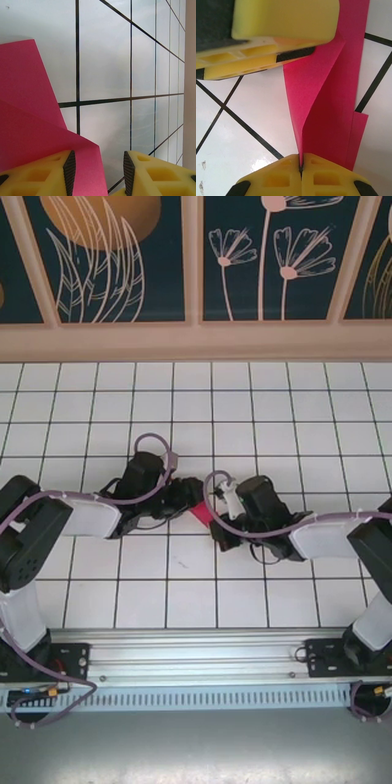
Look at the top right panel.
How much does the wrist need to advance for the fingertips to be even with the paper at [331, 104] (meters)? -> Ignoring sideways offset, the paper at [331, 104] is ahead of the fingertips along the approach axis by 0.025 m.
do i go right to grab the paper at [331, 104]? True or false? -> true
